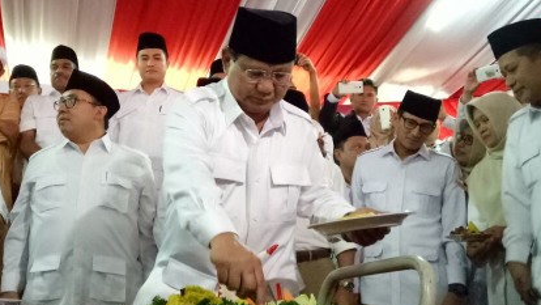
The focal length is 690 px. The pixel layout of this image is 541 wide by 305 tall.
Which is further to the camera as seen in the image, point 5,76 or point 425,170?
point 5,76

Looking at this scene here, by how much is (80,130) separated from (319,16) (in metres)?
3.43

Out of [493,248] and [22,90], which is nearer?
[493,248]

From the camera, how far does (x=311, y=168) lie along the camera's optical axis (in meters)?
2.35

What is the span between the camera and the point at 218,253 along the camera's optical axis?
4.78 feet

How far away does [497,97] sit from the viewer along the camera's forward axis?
133 inches

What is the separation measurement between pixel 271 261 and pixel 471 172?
5.54 ft

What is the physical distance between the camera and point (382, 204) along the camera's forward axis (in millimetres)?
3639

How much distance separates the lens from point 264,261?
2.07 m

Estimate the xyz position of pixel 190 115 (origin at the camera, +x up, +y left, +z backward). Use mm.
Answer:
(112, 245, -2097)

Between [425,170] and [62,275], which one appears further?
[425,170]

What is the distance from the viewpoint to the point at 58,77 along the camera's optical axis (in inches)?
178

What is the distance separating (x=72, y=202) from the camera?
3151mm

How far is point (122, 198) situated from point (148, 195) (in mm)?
132

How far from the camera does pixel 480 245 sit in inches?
116

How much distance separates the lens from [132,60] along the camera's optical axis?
21.6 ft

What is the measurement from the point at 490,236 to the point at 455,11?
12.8 ft

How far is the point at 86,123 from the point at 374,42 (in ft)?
13.3

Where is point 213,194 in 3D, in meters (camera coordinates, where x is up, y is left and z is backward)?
(-0.11, 0.15, -1.81)

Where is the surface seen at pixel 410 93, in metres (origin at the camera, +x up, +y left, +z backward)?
(0.31, -0.74, -3.65)

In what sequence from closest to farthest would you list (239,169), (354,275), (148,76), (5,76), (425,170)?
(354,275), (239,169), (425,170), (148,76), (5,76)

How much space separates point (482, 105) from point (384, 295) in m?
1.03

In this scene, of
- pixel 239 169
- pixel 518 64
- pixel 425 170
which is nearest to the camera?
pixel 239 169
